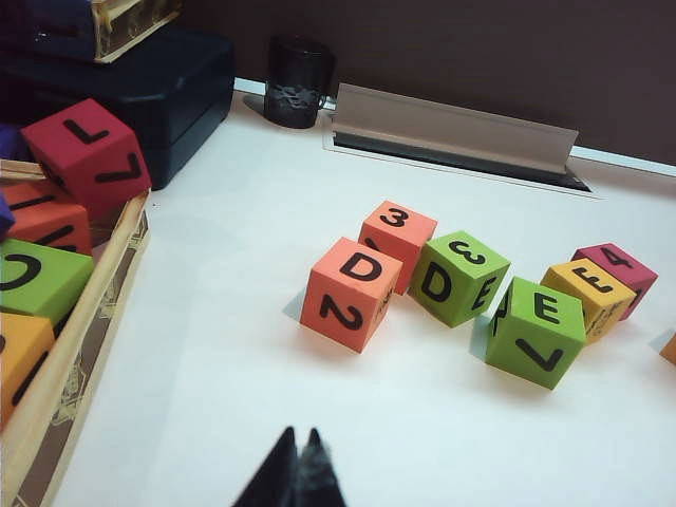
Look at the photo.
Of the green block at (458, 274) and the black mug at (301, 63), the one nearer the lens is the green block.
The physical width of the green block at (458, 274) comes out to 6.9 cm.
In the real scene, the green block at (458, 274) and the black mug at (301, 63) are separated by 38.3 cm, point to point.
